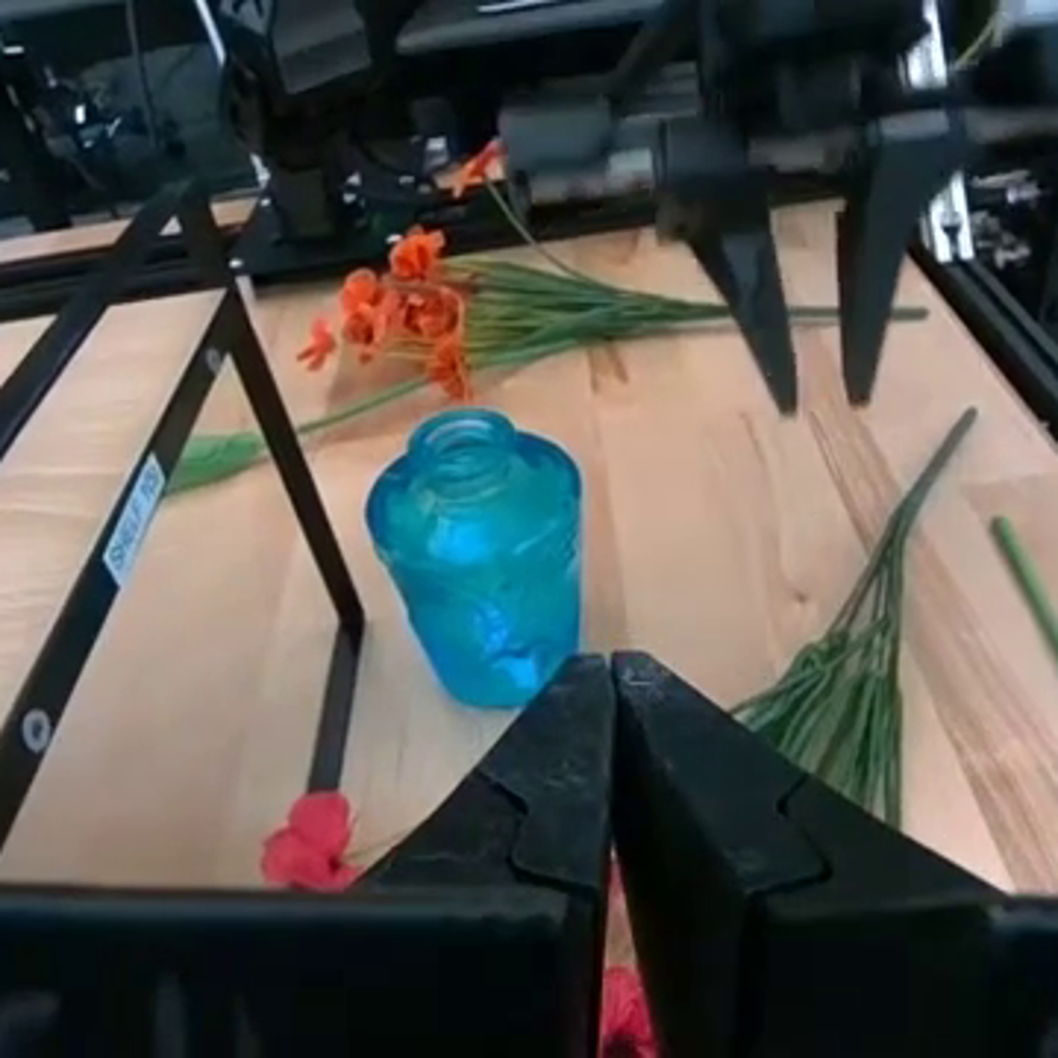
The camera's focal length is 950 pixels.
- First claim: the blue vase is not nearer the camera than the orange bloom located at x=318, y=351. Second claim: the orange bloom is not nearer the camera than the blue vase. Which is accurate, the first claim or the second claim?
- the second claim
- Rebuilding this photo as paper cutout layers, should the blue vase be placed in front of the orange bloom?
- yes
